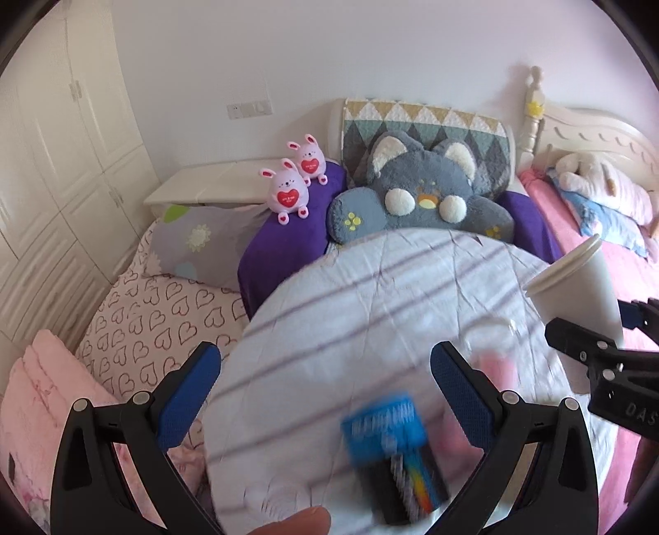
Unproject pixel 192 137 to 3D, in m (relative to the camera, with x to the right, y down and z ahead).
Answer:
(-0.781, -0.797, 1.219)

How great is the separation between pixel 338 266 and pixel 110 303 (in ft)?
3.90

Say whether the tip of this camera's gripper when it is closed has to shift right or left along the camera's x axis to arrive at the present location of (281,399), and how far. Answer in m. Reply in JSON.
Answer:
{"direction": "left", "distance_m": 0.042}

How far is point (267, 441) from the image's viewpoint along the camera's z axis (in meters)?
0.20

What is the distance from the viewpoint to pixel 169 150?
1.32 m

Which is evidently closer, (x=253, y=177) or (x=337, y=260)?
(x=337, y=260)

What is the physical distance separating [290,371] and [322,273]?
0.461 ft

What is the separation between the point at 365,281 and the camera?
32.3cm

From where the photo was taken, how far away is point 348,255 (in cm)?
35.7

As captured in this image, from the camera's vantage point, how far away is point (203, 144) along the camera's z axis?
48.89 inches

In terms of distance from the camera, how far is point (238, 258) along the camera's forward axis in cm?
83.8

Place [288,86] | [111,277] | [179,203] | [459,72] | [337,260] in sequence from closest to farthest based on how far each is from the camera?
[337,260] < [459,72] < [288,86] < [179,203] < [111,277]

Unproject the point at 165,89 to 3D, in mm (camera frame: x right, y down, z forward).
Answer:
(-925, -1063, 979)

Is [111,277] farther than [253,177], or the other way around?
[111,277]

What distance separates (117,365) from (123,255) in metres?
1.00

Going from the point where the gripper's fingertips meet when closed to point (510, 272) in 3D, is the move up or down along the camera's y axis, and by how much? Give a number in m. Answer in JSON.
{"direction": "up", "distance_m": 0.032}

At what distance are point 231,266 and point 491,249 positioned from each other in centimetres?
77.7

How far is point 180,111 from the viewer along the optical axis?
3.582ft

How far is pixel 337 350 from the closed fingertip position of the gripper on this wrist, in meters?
0.14

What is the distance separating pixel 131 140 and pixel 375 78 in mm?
1572

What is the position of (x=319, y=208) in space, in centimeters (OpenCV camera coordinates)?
(-1.0, -18.2, 72.1)

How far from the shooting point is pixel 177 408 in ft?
0.22

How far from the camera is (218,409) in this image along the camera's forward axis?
8.88 inches

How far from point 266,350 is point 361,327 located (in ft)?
0.36

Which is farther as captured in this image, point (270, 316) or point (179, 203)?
point (179, 203)

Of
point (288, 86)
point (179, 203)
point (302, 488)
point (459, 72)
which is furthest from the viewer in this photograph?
point (179, 203)

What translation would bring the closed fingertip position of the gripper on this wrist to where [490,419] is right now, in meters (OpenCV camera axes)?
(0.052, 0.012, -0.074)
